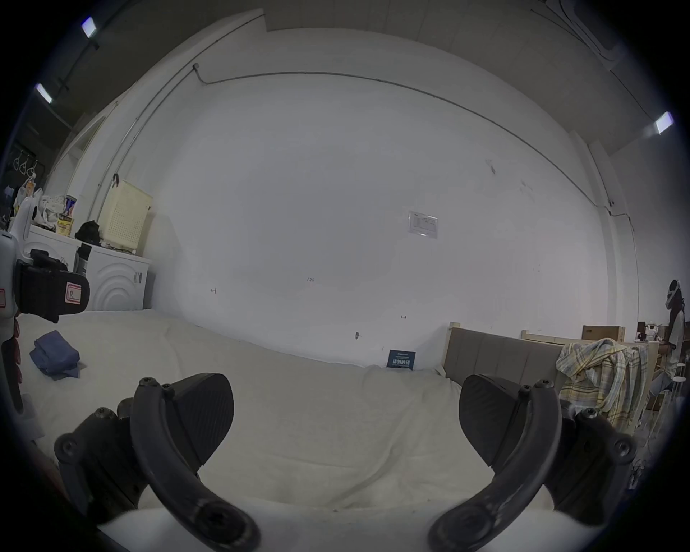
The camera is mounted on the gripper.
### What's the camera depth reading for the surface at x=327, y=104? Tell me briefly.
About 1.4 m from the camera.

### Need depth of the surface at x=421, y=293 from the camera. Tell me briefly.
Estimated at 1.2 m.

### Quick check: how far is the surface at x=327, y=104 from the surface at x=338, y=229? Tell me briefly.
It's about 1.3 m.

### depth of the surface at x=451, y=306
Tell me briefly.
Somewhere near 1.2 m.

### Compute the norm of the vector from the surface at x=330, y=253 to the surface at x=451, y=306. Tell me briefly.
Around 0.9 m.

